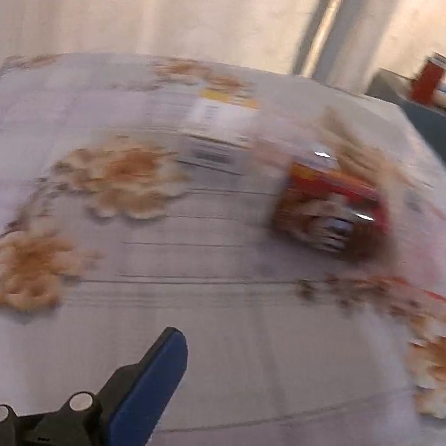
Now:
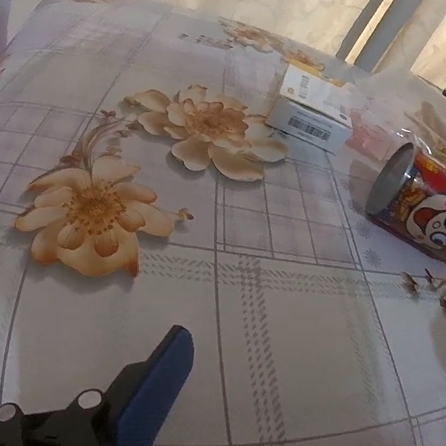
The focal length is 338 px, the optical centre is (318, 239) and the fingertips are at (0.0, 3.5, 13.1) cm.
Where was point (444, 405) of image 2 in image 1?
[334, 403]
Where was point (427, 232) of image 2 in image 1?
[317, 238]
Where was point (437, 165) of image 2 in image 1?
[316, 172]
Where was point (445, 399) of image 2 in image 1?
[334, 397]
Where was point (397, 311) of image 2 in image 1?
[285, 318]
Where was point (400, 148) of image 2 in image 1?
[290, 160]
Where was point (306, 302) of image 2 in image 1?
[191, 318]
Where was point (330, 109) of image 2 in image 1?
[231, 135]
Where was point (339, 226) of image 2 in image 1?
[233, 245]
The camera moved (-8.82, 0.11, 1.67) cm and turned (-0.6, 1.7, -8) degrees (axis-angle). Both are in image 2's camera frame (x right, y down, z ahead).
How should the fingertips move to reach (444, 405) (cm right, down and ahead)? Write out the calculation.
Same point in image 1: (334, 403)
Lens distortion: too large to triangulate
Depth by eye ≈ 18.0 cm
Right of the camera ≈ 7.8 cm
Down from the camera ≈ 10.2 cm
Offset = (right, down, depth) - fingertips = (7.8, 10.2, 18.0) - (0.0, 3.5, 13.1) = (7.8, 6.7, 4.9) cm
Would closing now pinch that exact spot? no
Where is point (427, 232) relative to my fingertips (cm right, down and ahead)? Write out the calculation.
Same point in image 1: (317, 238)
Lens distortion: small
With the camera's turn undone = (317, 238) rotated by (0.6, -1.7, 8) degrees = (307, 234)
Shift in x = 307 - 427 = -120 px
Pixels from centre = 307 - 318 = -11 px
Depth = (focal length * move right - pixels from centre * move ahead) / shift = (338 * (-8.82) - (-11) * 1.67) / (-120) = (-2981.16 - (-18.37)) / (-120) = -2962.79 / (-120) = 24.7 cm
Right of the camera ≈ 8.2 cm
Down from the camera ≈ -0.6 cm
Offset = (right, down, depth) - fingertips = (8.2, -0.6, 24.7) - (0.0, 3.5, 13.1) = (8.2, -4.1, 11.6) cm
Would closing now pinch that exact spot? no
